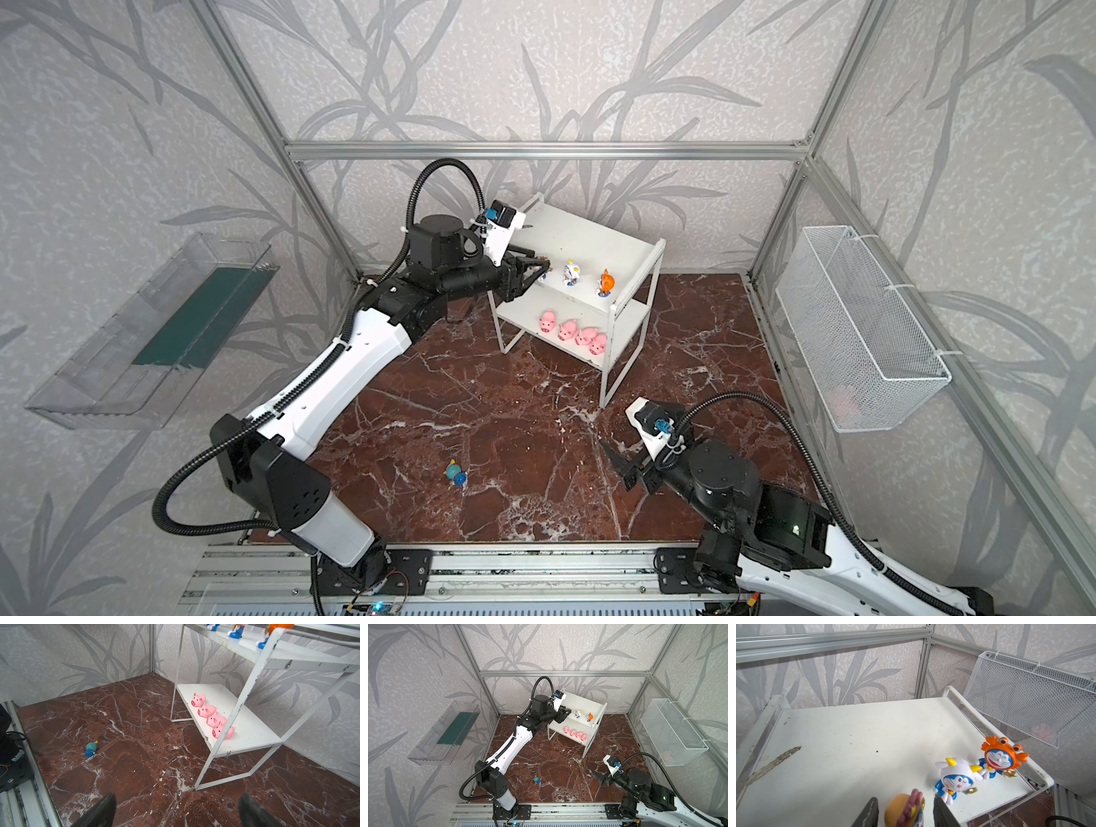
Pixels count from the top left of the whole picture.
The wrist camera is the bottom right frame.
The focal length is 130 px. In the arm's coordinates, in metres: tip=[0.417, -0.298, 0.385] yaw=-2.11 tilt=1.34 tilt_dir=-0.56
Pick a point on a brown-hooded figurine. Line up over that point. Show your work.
Brown-hooded figurine: pixel (905, 817)
Where the gripper would land: (904, 805)
Offset right in the picture: about 0.000 m
Offset up in the picture: about -0.009 m
Picture right, in the arm's axes = (cos(yaw), sin(yaw)) = (cos(-2.11), sin(-2.11)) = (-0.513, -0.858)
Picture up, in the arm's axes = (-sin(yaw), cos(yaw)) = (0.858, -0.513)
Move = offset right * picture right + offset up * picture up = 0.000 * (-0.513, -0.858) + (-0.009) * (0.858, -0.513) = (-0.008, 0.005) m
Goal = tip + move = (0.417, -0.298) + (-0.008, 0.005) = (0.409, -0.293) m
Length of the move = sqrt((-0.008)^2 + 0.005^2) = 0.009 m
Lined up before moving (within 0.02 m)? 0.009 < 0.02, so yes
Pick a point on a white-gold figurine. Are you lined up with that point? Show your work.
White-gold figurine: pixel (957, 778)
Where the gripper would land: (904, 805)
Offset right in the picture: about 0.045 m
Offset up in the picture: about 0.021 m
Picture right, in the arm's axes = (cos(yaw), sin(yaw)) = (cos(-2.11), sin(-2.11)) = (-0.513, -0.858)
Picture up, in the arm's axes = (-sin(yaw), cos(yaw)) = (0.858, -0.513)
Move = offset right * picture right + offset up * picture up = 0.045 * (-0.513, -0.858) + 0.021 * (0.858, -0.513) = (-0.005, -0.049) m
Goal = tip + move = (0.417, -0.298) + (-0.005, -0.049) = (0.412, -0.347) m
Length of the move = sqrt((-0.005)^2 + (-0.049)^2) = 0.049 m
Lined up (within 0.02 m)? 0.049 >= 0.02, so no
